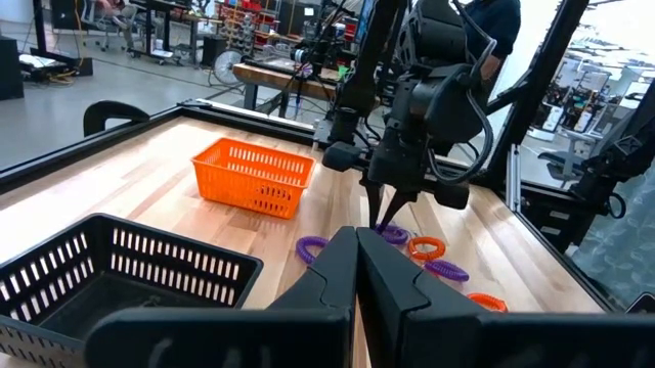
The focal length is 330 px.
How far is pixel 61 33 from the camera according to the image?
12.276 feet

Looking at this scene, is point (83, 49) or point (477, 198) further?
point (83, 49)

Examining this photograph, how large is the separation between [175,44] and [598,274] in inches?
200.83

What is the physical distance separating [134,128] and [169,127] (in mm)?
84

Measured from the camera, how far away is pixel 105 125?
0.586 meters

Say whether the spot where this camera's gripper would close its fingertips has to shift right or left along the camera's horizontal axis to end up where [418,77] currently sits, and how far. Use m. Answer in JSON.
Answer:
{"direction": "right", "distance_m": 0.090}

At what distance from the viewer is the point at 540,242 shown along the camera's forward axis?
568mm

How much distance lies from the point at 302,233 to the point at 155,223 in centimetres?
17.4

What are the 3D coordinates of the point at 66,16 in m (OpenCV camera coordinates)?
(-2.888, -1.870, 3.589)

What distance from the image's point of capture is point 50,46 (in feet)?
11.823

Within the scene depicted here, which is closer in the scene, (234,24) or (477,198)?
(477,198)

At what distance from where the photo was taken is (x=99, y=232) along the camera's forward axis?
28.4 centimetres

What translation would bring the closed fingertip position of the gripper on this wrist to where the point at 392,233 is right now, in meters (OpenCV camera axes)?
(0.080, 0.047, 0.366)

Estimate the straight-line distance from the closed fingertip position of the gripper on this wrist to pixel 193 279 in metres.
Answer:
0.227

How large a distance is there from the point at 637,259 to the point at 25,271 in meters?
3.210

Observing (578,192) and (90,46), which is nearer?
(578,192)

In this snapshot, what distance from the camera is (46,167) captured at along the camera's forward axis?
1.363ft

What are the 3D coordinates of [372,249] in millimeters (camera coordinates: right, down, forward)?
(11, 16, 87)

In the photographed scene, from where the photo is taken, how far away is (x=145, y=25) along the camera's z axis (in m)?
4.159

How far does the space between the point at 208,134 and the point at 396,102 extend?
430 mm

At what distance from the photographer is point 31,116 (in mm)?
2556

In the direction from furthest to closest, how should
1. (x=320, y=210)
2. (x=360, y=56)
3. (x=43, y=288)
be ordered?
(x=360, y=56)
(x=320, y=210)
(x=43, y=288)

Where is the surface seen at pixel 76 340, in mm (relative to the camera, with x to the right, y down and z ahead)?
(-141, 85, 182)

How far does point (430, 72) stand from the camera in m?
0.362

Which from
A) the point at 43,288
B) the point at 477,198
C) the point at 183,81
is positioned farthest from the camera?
the point at 183,81

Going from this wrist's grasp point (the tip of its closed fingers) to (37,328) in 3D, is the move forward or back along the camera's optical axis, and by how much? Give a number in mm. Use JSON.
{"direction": "forward", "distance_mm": 76}

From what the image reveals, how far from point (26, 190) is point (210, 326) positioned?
0.483 metres
